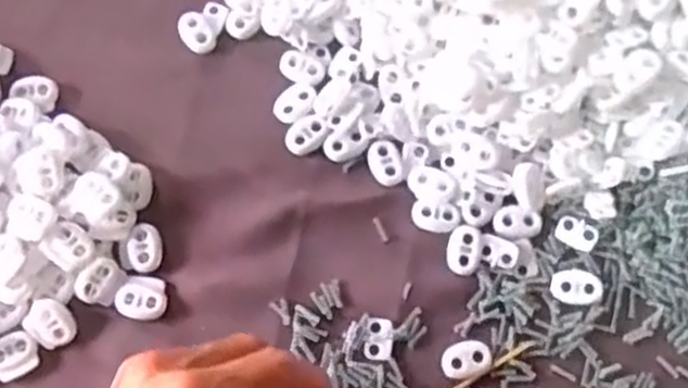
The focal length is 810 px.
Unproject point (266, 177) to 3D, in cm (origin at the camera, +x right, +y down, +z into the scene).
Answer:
(-3.7, -0.8, 38.7)

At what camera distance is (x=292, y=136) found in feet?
1.278

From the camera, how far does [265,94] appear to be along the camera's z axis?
396 mm

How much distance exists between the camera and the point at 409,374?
1.204 feet

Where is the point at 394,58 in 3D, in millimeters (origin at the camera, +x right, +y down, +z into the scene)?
(24, -65, 393)

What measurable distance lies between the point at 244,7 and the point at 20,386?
0.672 ft

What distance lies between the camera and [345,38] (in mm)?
401

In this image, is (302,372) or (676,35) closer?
(302,372)

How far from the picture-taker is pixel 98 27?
406mm

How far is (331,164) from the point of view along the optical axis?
1.283ft

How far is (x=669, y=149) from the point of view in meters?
0.375

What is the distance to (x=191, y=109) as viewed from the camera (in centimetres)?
39.6

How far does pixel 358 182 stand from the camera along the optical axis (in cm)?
38.9

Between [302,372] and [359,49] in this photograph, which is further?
[359,49]

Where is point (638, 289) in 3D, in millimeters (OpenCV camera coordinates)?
(136, 44, 378)

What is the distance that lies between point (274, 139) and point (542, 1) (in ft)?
0.456

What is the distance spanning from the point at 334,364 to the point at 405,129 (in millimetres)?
115

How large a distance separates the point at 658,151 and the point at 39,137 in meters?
0.286

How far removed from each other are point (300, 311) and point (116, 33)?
16.7 centimetres

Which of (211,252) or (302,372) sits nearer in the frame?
(302,372)

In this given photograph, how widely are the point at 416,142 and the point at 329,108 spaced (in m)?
0.045
